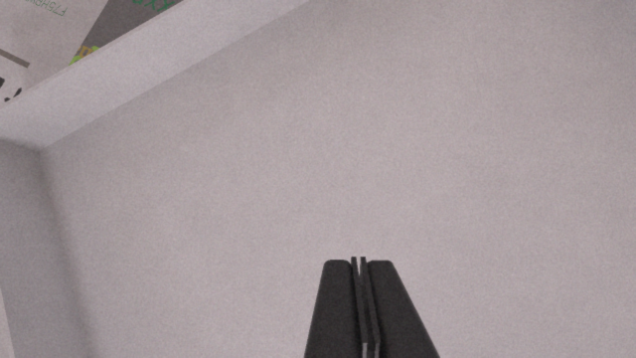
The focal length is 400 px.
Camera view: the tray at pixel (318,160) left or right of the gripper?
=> Left.
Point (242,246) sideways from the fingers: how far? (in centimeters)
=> 4.7 centimeters left.
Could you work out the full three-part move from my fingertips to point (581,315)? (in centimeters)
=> 9.7 centimeters right, 5.0 centimeters down, 4.4 centimeters forward.
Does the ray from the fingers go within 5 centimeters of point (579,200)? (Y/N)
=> N.
